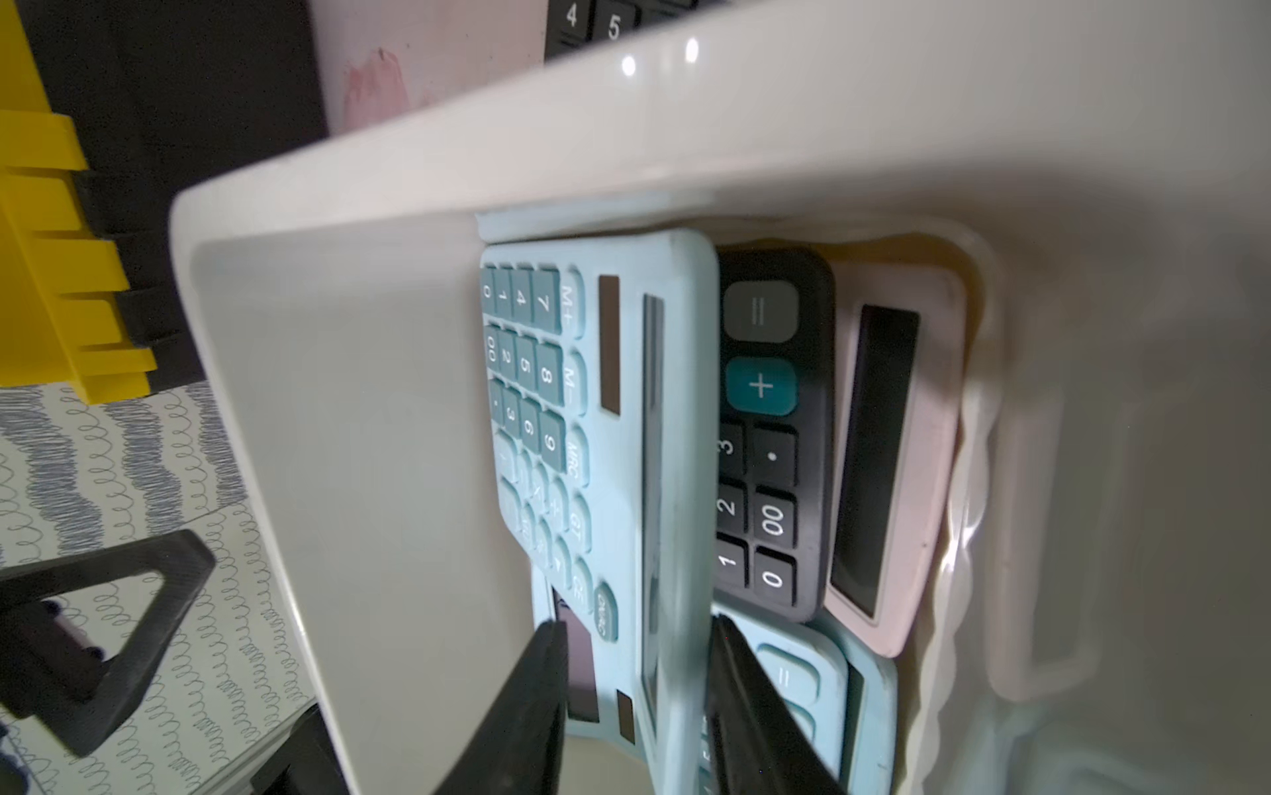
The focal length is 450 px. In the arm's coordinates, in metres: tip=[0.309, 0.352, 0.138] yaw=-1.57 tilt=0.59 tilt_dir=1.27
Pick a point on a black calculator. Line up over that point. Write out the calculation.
Black calculator: pixel (771, 441)
Where the gripper would land: (749, 489)
Error right in the picture ≈ 0.006 m
Error up in the picture ≈ 0.018 m
Picture right, in the arm's axes = (cos(yaw), sin(yaw)) = (cos(-1.57), sin(-1.57)) = (0.001, -1.000)
Picture up, in the arm's axes = (-sin(yaw), cos(yaw)) = (1.000, 0.001)
Move = error right · picture right + error up · picture up = 0.006 · (0.001, -1.000) + 0.018 · (1.000, 0.001) = (0.018, -0.006) m
New position = tip + move = (0.309, 0.352) + (0.018, -0.006) = (0.327, 0.346) m
Distance to move = √(0.018² + (-0.006)²) = 0.019 m
Lined up before the move (within 0.02 m)? 0.019 < 0.02, so yes
